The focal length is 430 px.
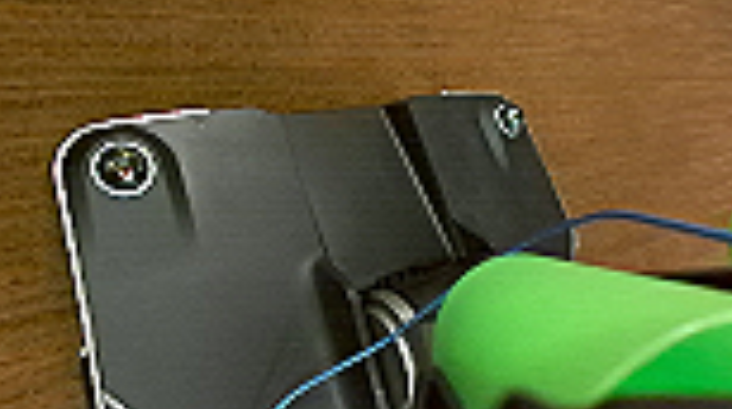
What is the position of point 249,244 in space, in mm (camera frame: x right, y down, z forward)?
(-119, 42, 446)

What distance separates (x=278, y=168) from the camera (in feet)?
1.604

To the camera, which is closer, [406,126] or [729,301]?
[729,301]

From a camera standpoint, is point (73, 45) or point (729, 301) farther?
point (73, 45)

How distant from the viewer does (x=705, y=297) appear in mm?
131

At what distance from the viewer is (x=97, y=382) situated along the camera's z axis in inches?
14.45

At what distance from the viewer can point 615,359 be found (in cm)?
11.4

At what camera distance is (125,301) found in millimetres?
395

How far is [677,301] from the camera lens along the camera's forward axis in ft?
0.430

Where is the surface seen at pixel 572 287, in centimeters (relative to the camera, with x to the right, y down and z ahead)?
(7.6, 3.0, 15.6)

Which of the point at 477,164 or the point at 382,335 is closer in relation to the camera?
the point at 382,335

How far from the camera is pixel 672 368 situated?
170mm

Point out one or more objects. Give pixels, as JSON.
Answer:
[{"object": "thin blue cable", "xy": [368, 349]}]

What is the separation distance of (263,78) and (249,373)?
0.464 meters

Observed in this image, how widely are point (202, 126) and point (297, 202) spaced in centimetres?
13.1

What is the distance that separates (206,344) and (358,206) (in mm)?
243

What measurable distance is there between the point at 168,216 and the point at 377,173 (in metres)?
0.274

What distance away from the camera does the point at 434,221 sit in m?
0.590
